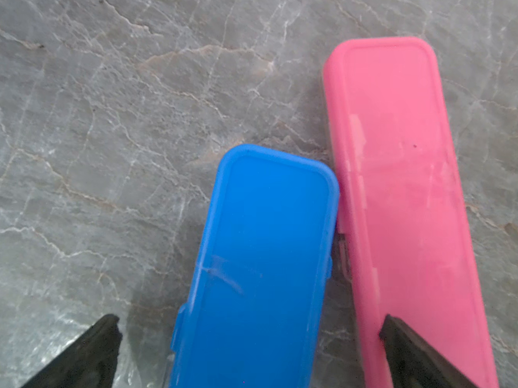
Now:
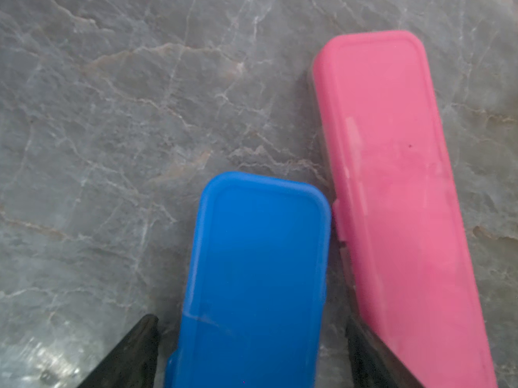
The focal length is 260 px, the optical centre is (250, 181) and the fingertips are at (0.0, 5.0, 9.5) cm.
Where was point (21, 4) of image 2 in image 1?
[91, 15]
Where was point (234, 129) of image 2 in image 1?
[264, 120]
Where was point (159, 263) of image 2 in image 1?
[193, 237]
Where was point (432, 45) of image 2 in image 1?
[458, 44]
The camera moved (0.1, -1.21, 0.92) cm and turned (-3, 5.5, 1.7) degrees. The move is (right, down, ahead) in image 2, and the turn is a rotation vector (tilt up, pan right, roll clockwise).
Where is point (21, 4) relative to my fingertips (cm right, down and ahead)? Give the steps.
In image 1: (91, 15)
Lens distortion: small
Corrected for the turn = (91, 15) rotated by (3, -5.5, -1.7) degrees = (42, -12)
Disparity in x = 42 - 21 = 21 px
Pixels from centre = 42 - 250 = -208 px
Depth = (focal length * move right - pixels from centre * move ahead) / disparity = (260 * 0.1 - (-208) * 0.92) / 21 = (26 - (-191.36)) / 21 = 217.36 / 21 = 10.4 cm
Right of the camera: about -9.2 cm
Down from the camera: about -6.7 cm
Offset = (right, down, depth) - fingertips = (-9.2, -6.7, 10.4) - (0.0, 5.0, 9.5) = (-9.2, -11.7, 0.9) cm
Between the fingers? no
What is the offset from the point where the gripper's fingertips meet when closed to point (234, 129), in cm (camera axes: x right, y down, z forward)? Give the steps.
In image 1: (264, 120)
Lens distortion: small
Corrected for the turn = (264, 120) rotated by (3, -5.5, -1.7) degrees = (237, 105)
Disparity in y = 105 - 129 = -24 px
Pixels from centre = 105 - 181 = -76 px
Depth = (focal length * move down - pixels from centre * move ahead) / disparity = (260 * (-1.21) - (-76) * 0.92) / (-24) = (-314.6 - (-69.92)) / (-24) = -244.68 / (-24) = 10.2 cm
Right of the camera = (x - centre x) * depth / focal length = (234 - 250) * 10.2 / 260 = -0.6 cm
Down from the camera = (y - centre y) * depth / focal length = (129 - 181) * 10.2 / 260 = -2.0 cm
Offset = (right, down, depth) - fingertips = (-0.6, -2.0, 10.2) - (0.0, 5.0, 9.5) = (-0.6, -7.0, 0.7) cm
Between the fingers? no
